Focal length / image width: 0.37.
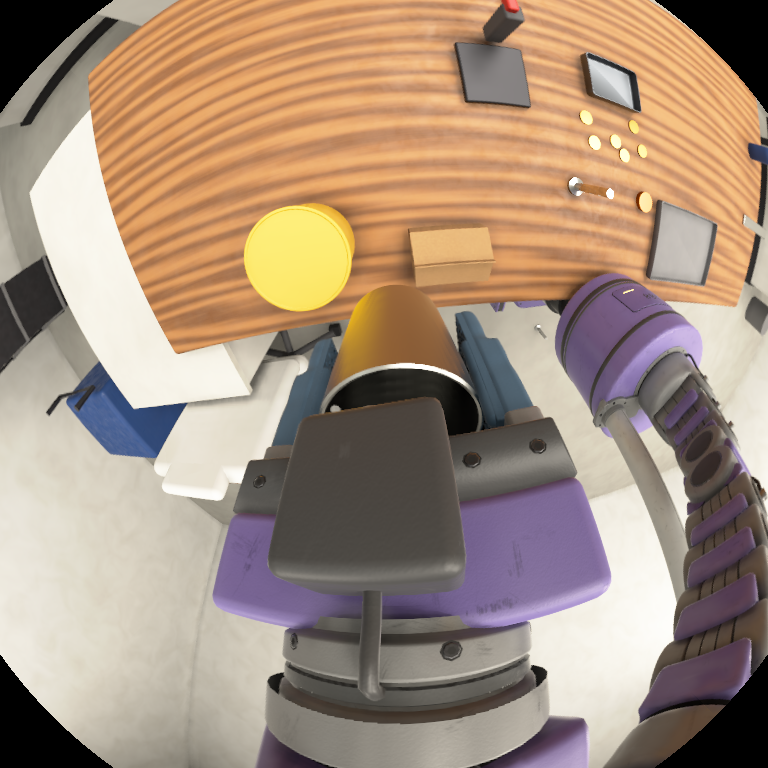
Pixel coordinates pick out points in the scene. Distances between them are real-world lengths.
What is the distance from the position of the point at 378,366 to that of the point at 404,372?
92 mm

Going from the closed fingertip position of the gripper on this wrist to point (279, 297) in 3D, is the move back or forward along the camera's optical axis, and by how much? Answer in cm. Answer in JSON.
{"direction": "forward", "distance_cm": 34.6}

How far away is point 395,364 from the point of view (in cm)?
8.9

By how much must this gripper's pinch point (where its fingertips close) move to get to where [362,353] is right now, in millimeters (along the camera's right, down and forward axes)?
(-15, 10, -56)

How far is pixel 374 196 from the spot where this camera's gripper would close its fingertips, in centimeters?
48.7

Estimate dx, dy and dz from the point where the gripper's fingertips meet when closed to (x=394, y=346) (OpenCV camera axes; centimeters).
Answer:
(-0.4, 0.8, -5.9)

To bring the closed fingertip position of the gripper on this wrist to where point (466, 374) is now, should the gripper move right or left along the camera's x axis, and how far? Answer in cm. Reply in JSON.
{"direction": "right", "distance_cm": 2.3}

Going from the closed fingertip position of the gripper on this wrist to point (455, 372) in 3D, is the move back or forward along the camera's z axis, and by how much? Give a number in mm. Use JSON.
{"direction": "back", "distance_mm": 63}

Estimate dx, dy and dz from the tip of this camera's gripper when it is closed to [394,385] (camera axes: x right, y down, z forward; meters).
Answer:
(-0.001, 0.022, 0.016)

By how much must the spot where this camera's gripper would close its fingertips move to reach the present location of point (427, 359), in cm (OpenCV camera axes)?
(0.7, 1.3, -6.4)

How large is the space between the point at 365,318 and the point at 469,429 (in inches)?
2.67

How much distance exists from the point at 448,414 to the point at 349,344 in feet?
0.198

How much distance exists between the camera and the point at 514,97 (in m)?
0.303

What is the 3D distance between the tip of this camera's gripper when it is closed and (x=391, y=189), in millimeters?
487

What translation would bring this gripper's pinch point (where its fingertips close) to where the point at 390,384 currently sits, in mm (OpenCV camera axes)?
(-3, 22, 16)

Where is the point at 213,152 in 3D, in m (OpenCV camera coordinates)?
(-0.368, -0.500, 0.385)

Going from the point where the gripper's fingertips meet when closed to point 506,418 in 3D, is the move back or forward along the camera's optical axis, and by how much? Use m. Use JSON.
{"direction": "back", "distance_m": 0.073}

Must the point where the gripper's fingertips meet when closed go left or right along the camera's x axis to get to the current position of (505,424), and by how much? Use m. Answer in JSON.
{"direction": "right", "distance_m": 0.032}

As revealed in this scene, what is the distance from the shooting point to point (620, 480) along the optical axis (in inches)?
122.43

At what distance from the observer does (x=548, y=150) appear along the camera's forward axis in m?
0.381
